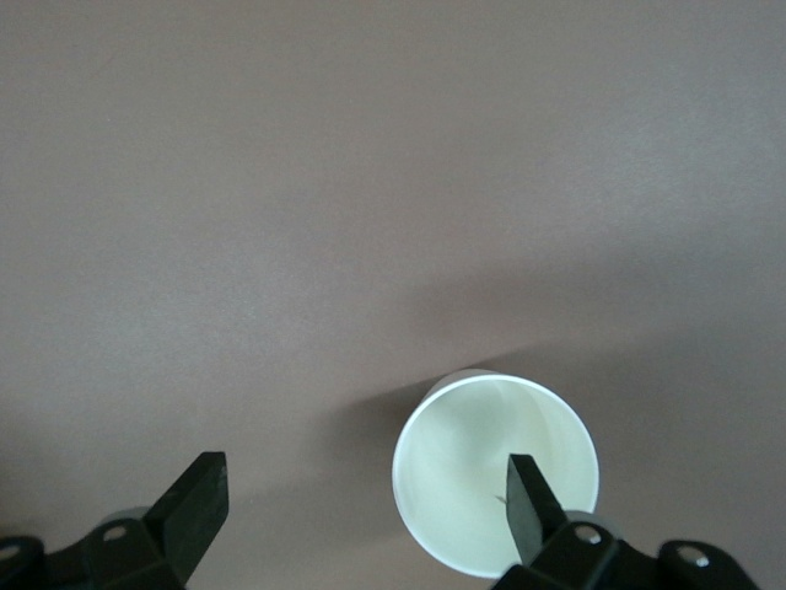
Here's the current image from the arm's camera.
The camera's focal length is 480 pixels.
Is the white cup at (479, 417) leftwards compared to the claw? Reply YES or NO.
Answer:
NO
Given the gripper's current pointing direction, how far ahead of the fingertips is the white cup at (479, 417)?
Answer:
Close to 9.1cm.
